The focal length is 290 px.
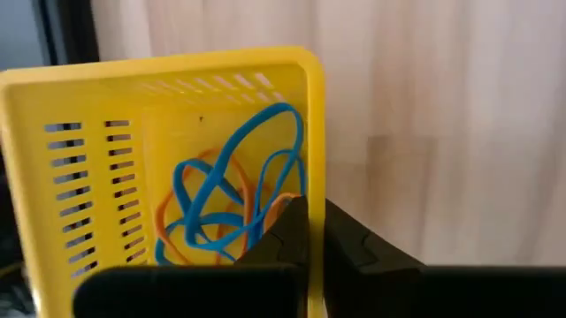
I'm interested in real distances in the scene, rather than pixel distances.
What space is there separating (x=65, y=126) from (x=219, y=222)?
0.261 ft

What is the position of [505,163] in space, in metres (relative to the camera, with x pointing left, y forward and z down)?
(-0.086, 0.110, 0.001)

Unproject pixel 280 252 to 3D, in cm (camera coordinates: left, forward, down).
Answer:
(0.1, 6.5, 2.0)

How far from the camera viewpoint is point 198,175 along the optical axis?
5.94 inches

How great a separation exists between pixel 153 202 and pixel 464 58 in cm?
15.9

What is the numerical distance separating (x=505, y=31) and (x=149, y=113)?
0.514ft

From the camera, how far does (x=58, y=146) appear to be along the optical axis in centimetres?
11.9

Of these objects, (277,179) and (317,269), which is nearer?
(317,269)

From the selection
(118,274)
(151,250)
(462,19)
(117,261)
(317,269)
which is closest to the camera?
(118,274)

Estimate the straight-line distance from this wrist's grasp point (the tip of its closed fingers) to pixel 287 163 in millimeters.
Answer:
34

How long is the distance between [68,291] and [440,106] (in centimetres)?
17.0

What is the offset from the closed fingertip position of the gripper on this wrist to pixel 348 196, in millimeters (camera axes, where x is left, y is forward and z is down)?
(-20, 25, -3)

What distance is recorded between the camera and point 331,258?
76 millimetres

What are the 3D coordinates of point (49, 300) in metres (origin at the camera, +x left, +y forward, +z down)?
(0.092, 0.110, 0.054)

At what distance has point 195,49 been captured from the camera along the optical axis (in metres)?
0.147

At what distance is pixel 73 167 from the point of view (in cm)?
12.0

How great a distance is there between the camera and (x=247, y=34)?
136 millimetres

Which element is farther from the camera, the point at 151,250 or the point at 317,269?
the point at 151,250

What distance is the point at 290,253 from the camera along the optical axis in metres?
0.064

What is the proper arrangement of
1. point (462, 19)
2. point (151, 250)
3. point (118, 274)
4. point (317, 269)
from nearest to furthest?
point (118, 274) → point (317, 269) → point (462, 19) → point (151, 250)

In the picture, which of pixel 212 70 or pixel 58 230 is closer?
pixel 212 70

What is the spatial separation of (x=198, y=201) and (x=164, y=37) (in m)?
0.089

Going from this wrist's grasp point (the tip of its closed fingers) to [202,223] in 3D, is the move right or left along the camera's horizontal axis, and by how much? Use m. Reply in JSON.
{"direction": "left", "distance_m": 0.053}

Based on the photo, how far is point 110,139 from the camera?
14.0 centimetres

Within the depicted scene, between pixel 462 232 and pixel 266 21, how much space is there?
0.417 ft

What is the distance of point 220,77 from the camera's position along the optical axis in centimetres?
9.4

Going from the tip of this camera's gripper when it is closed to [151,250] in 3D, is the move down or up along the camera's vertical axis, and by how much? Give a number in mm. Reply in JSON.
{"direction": "down", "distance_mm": 30}
